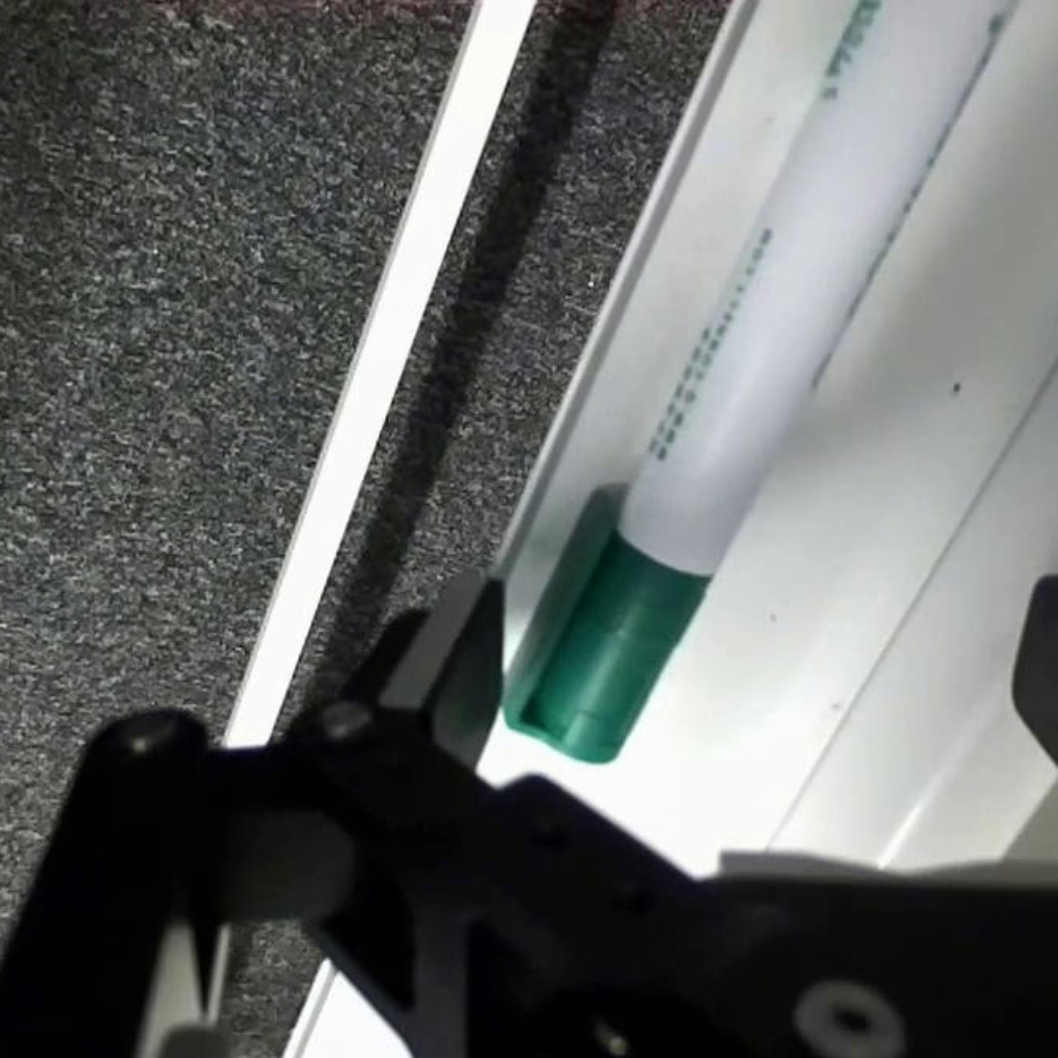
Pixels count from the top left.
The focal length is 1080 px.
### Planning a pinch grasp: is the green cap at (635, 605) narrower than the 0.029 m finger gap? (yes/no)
Yes

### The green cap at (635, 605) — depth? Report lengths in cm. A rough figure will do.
15

